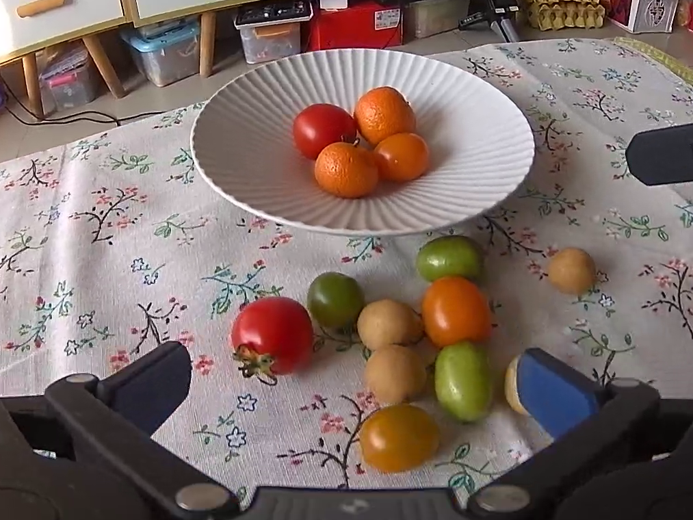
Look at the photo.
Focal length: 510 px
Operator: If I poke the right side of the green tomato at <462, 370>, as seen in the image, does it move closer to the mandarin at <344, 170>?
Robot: yes
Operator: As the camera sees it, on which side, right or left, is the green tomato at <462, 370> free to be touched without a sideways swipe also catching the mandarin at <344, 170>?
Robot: right
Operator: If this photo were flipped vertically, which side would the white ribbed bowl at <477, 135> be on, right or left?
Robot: right
